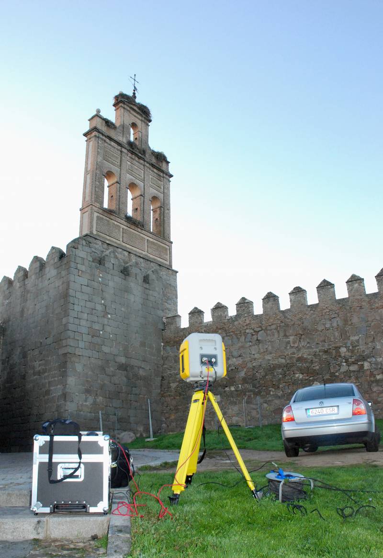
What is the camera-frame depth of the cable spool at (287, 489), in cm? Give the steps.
Edge pixels: (268, 490), (306, 493)
Real span across the line of sight: about 35.8 cm
Span in pixels = sqrt((306 - 268)^2 + (493 - 490)^2) = 38 px
Focal length: about 490 px
Depth = focal length * real span / span in pixels = 490 * 35.8 / 38 = 461.6 cm
